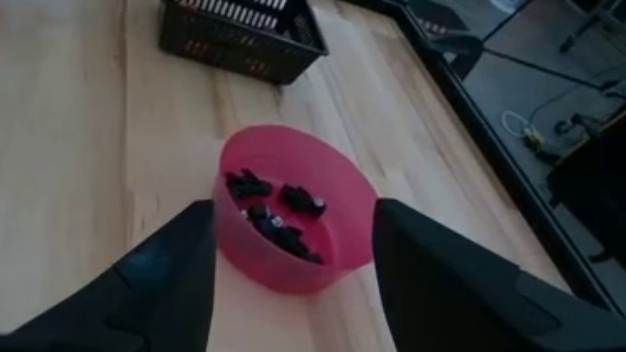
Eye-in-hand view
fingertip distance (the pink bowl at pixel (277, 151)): 29 centimetres
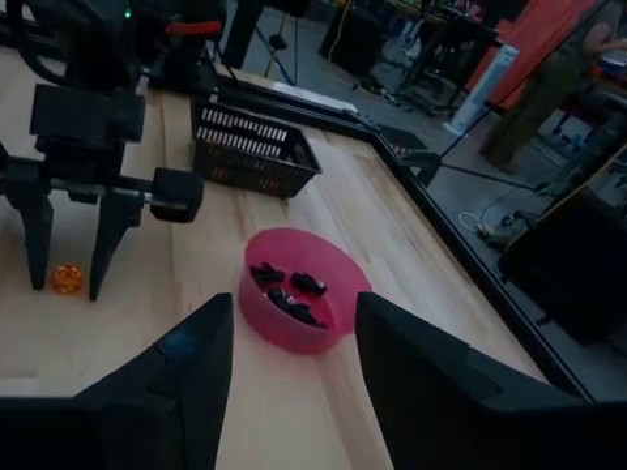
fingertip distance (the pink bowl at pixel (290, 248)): 30 centimetres
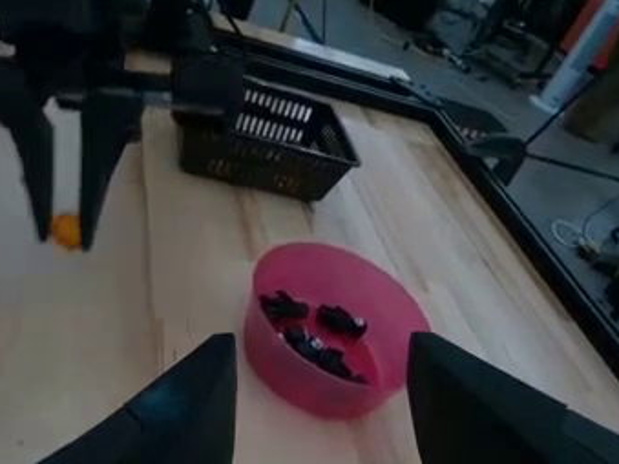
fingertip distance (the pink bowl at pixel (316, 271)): 30 centimetres
